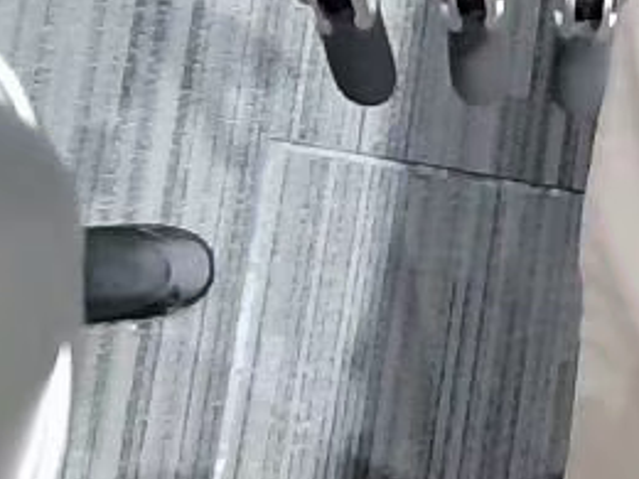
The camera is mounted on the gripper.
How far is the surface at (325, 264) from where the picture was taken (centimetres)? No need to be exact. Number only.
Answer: 63
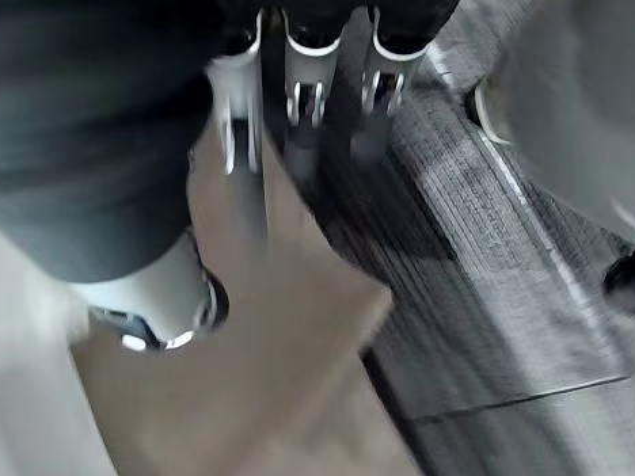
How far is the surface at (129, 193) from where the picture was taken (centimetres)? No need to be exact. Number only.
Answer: 6
